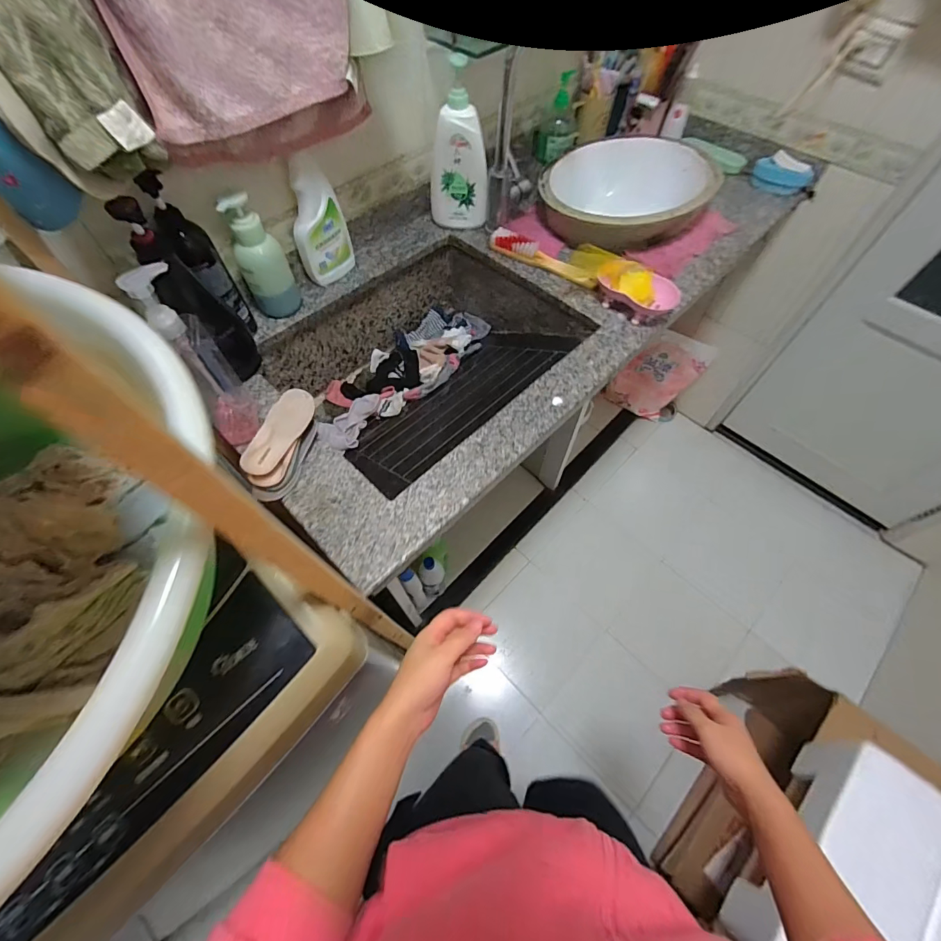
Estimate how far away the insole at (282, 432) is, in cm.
60.8
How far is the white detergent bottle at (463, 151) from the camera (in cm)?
80.0
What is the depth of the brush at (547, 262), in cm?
83.3
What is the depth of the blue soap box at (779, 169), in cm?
96.6
